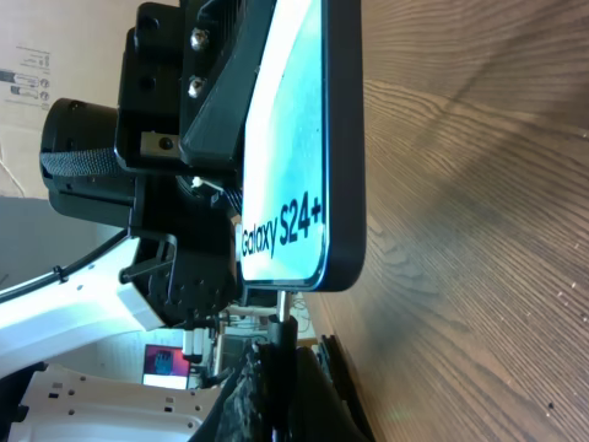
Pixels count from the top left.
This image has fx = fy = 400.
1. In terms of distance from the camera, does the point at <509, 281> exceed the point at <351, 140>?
yep
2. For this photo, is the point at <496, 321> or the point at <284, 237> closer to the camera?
point at <284, 237>
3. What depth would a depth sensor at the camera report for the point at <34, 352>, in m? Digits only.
0.302
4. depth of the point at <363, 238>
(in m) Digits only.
0.067
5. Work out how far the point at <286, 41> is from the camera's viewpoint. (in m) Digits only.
0.095
